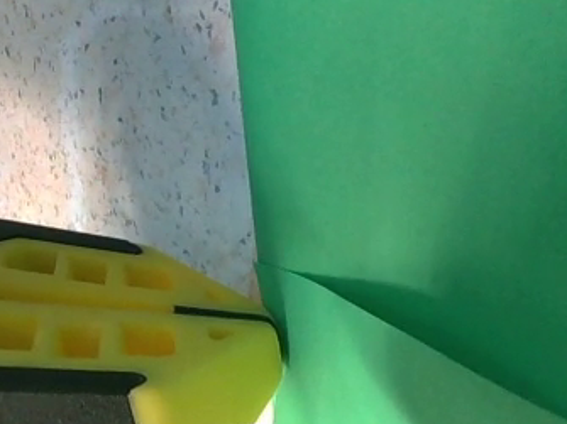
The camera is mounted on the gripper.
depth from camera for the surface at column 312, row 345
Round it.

13 centimeters

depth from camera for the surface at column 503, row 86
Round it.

9 centimeters

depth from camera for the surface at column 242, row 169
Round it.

15 centimeters

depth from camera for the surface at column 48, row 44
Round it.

22 centimeters

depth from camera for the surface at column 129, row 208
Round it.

20 centimeters

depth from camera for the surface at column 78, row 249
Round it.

15 centimeters

